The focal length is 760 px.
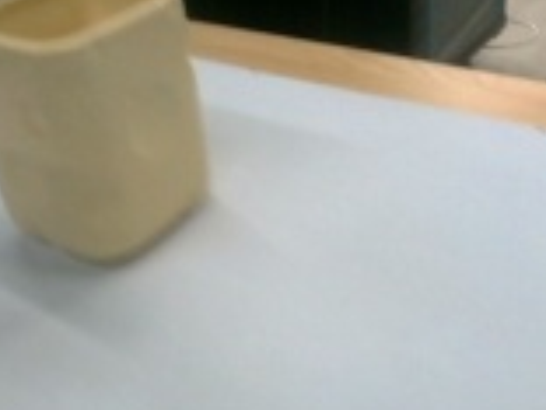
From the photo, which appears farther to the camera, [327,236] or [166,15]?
[327,236]

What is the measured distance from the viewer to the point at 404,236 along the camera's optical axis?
1.158 ft

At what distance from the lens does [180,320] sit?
0.32 m

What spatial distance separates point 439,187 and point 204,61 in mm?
235

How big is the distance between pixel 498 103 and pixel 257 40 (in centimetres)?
22.2

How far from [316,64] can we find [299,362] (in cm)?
32.7

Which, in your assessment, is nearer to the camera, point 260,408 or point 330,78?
point 260,408

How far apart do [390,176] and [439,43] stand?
148.6 centimetres

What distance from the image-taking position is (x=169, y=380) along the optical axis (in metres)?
0.29

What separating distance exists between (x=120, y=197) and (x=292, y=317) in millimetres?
92

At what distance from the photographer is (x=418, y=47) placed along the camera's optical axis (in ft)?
5.48

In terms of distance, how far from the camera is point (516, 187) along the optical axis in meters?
0.38

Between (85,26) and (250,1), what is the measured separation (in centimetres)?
116.5

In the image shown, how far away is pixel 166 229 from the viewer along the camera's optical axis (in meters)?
0.37

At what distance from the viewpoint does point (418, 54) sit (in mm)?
1678

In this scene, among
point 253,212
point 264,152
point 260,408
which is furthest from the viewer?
point 264,152

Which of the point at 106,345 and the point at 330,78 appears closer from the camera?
the point at 106,345

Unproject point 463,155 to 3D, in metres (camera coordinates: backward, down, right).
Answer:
(-0.406, -0.026, 0.102)

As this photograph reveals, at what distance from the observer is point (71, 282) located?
0.35 metres

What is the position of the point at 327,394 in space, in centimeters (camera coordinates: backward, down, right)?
(-27.8, 6.9, 2.0)

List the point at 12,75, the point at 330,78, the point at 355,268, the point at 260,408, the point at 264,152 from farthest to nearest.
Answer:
the point at 330,78, the point at 264,152, the point at 355,268, the point at 12,75, the point at 260,408

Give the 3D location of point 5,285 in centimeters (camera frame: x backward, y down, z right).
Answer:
(-35.3, 3.7, -12.4)

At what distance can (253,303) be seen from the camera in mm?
324
